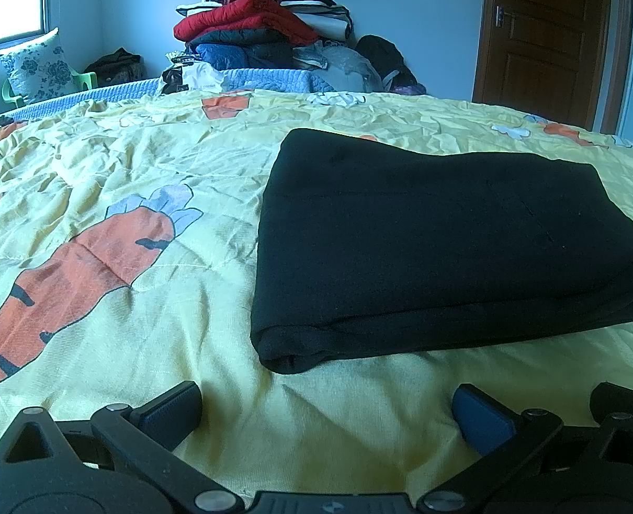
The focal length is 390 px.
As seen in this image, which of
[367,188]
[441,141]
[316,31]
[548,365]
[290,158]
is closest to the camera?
[548,365]

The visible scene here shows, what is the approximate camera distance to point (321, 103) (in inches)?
23.59

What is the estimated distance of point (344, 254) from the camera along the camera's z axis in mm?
182

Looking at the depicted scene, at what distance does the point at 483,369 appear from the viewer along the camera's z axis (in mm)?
153

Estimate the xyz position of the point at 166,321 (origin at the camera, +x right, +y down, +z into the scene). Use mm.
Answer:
(-73, 30, 179)

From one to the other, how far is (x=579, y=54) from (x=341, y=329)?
2783 millimetres

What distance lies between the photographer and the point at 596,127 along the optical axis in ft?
6.418

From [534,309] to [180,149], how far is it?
0.374m

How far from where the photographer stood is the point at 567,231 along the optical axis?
0.678 feet

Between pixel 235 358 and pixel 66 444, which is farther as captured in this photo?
pixel 235 358

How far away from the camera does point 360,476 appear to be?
0.371 feet

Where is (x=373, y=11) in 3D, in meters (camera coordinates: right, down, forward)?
(0.332, -1.538, 2.068)

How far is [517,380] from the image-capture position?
5.75 inches

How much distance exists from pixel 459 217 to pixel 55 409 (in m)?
0.224

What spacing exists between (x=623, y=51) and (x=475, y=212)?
156.2 centimetres

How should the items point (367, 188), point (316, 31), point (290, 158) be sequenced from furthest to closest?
point (316, 31)
point (290, 158)
point (367, 188)

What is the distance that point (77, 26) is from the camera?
2.021 metres

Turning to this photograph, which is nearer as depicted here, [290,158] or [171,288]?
[171,288]

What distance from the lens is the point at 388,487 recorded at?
0.109 metres

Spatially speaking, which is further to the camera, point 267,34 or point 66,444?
point 267,34

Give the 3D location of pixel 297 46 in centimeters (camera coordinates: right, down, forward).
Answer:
(-10.8, -109.0, 181.0)

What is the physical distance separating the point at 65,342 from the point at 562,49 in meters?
2.810

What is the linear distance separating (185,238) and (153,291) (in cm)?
5.2
